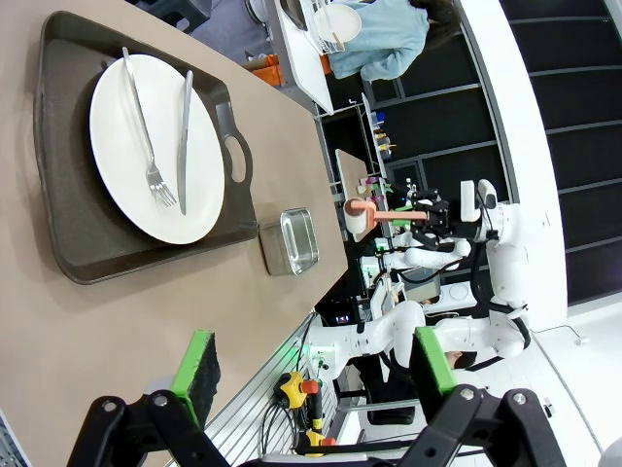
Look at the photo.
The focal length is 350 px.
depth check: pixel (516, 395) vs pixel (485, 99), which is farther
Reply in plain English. Comparing how far pixel (516, 395) and pixel (485, 99) are from the camera, the farther is pixel (485, 99).
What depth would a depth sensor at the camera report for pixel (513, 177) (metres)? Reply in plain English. The z-distance from the camera to pixel (513, 177) is 4.15 m.
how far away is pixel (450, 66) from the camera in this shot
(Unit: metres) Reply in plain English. The range from the camera to pixel (450, 66) is 4.36 m.
